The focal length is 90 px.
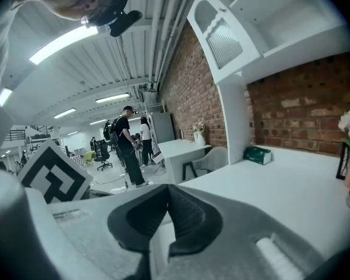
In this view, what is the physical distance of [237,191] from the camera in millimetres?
341

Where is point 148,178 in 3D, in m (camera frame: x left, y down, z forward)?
(0.625, 0.922, 2.077)

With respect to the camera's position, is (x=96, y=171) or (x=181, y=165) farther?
(x=96, y=171)

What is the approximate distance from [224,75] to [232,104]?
7.50 inches

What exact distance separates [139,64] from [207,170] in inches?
113.70

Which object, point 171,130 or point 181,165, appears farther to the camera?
point 171,130

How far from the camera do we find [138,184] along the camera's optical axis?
179.6 centimetres

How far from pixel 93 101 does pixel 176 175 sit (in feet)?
14.459

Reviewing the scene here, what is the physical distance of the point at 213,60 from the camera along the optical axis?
431 mm

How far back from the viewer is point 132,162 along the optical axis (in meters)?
1.694

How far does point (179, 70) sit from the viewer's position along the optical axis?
58.47 inches

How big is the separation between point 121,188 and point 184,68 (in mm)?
2662

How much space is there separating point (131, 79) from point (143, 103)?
173.7 cm

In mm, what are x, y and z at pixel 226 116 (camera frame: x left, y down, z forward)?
(-315, -139, 520)

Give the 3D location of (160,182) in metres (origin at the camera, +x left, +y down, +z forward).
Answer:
(0.304, 0.886, 1.839)

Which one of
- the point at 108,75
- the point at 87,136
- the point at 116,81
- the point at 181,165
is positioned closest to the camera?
the point at 181,165

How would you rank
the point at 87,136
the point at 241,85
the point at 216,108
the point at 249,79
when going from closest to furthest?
1. the point at 249,79
2. the point at 241,85
3. the point at 216,108
4. the point at 87,136

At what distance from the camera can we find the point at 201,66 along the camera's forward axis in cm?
94.8

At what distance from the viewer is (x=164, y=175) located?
2134 millimetres

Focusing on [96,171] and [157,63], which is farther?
[96,171]

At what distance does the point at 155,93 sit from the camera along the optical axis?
3.462 m

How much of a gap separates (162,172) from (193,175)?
1.314 metres

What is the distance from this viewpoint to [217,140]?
1094 millimetres
